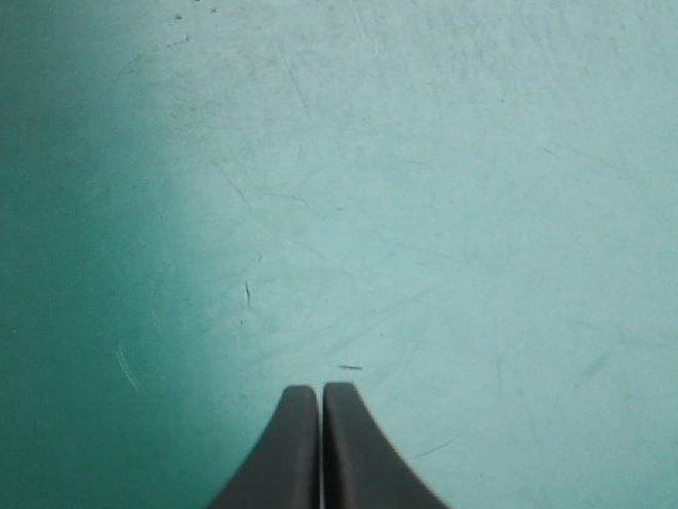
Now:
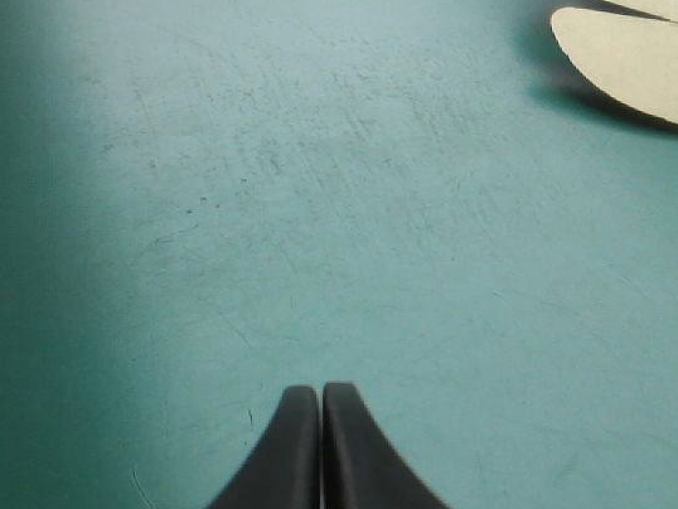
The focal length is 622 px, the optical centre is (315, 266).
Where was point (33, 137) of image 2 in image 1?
out of view
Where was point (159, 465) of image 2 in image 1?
[146, 343]
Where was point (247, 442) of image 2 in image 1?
[243, 322]
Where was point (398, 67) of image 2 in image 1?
out of view
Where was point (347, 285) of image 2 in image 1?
[369, 132]
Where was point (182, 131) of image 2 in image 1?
out of view
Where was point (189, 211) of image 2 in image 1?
[178, 16]
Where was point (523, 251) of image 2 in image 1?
[591, 93]
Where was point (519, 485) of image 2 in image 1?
[538, 383]
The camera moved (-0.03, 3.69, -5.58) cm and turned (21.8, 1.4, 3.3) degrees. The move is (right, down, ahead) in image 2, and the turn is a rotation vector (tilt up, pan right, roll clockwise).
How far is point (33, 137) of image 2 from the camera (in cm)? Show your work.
In image 1: out of view, so can't triangulate
Depth ~ 39.8 cm
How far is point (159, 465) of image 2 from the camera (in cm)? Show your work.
In image 1: (146, 343)
Lens distortion: small
With the camera's turn undone = (146, 343) rotated by (-21.8, -1.4, -3.3) degrees = (118, 623)
Parallax in y = 623 - 465 = 158 px
Pixels from centre = 623 - 266 = 357 px
Depth = (focal length * move down - pixels from centre * move ahead) / parallax = (622 * 3.69 - 357 * (-5.58)) / 158 = (2295.18 - (-1992.06)) / 158 = 4287.24 / 158 = 27.1 cm
